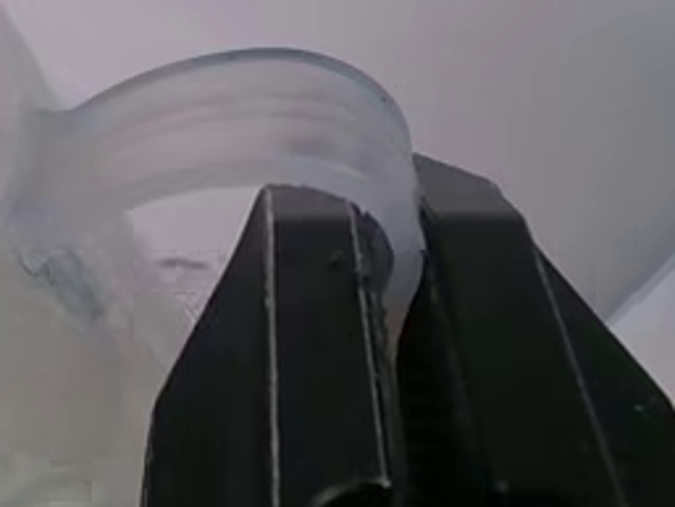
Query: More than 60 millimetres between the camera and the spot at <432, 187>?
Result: yes
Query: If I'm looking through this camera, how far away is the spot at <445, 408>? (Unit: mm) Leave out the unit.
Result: 70
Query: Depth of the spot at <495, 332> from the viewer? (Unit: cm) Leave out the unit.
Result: 7.1
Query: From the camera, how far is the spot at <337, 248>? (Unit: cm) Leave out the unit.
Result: 7.6
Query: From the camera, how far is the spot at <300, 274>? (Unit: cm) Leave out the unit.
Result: 7.3
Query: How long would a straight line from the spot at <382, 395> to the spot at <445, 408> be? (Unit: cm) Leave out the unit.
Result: 0.6
